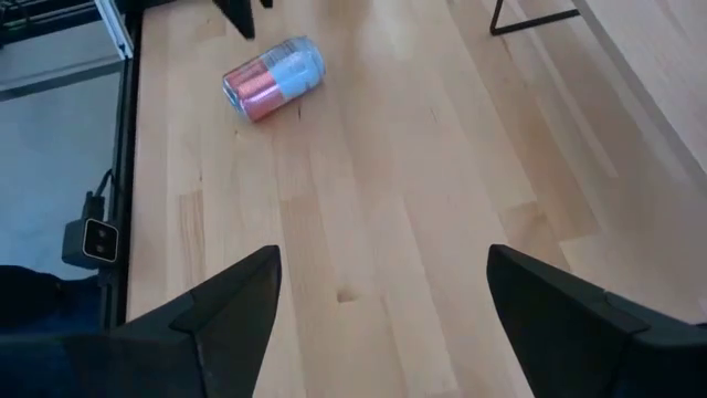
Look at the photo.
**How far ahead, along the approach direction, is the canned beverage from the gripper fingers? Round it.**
approx. 37 cm

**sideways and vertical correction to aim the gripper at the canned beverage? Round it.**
10 cm left, 4 cm up

